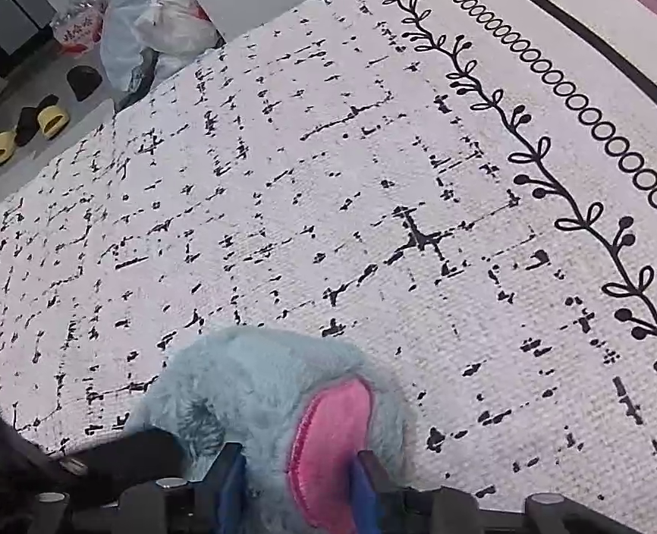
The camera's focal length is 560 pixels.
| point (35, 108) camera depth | 1876 millimeters |
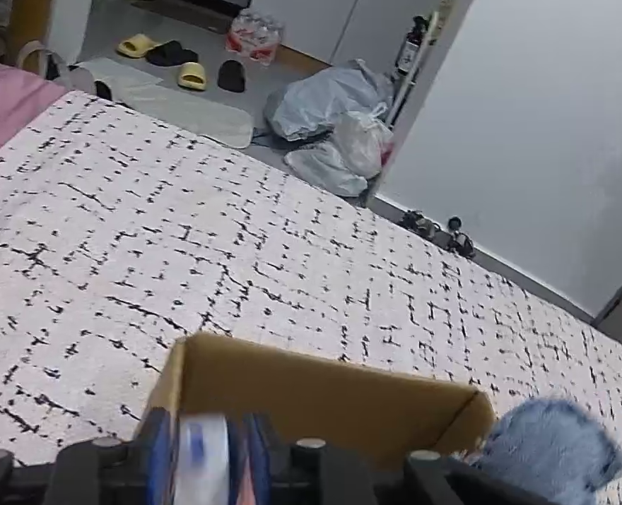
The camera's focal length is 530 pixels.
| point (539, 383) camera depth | 467 millimeters |
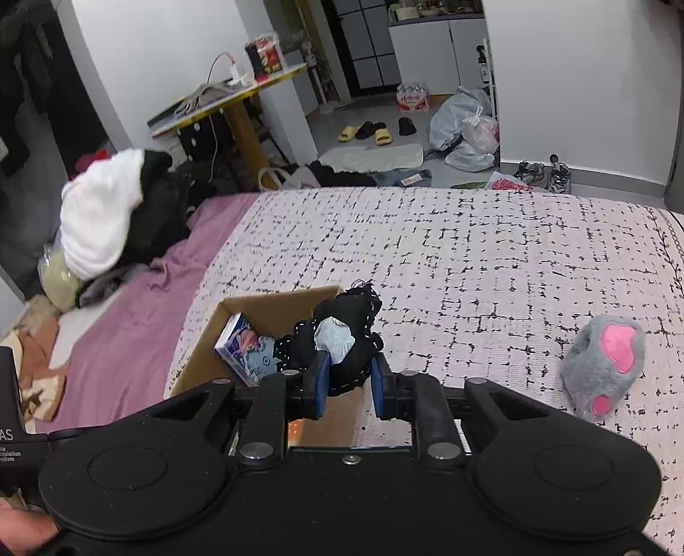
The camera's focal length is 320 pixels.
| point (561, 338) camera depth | 284 millimeters |
